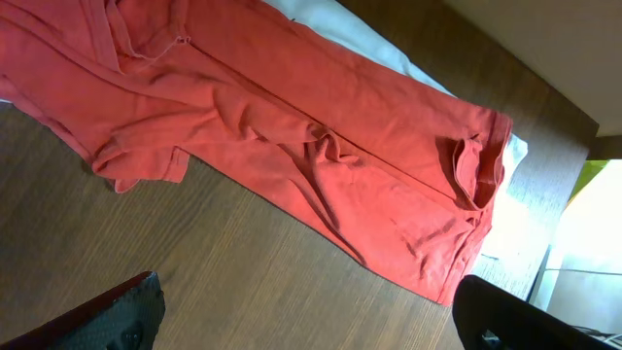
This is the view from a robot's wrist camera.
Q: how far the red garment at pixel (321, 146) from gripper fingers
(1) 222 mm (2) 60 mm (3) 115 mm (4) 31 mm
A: 1
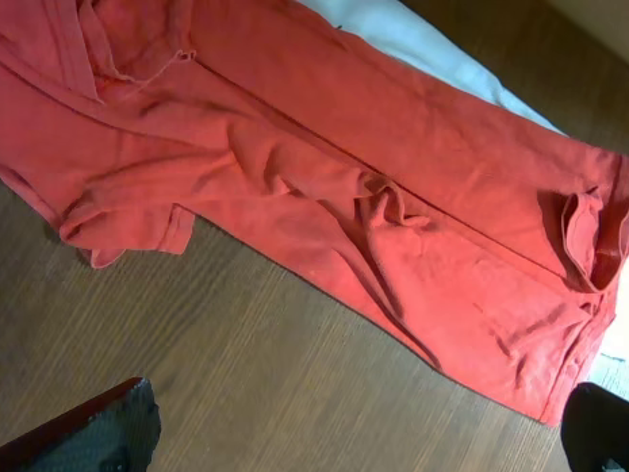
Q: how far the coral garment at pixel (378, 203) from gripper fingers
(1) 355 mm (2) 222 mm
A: 2
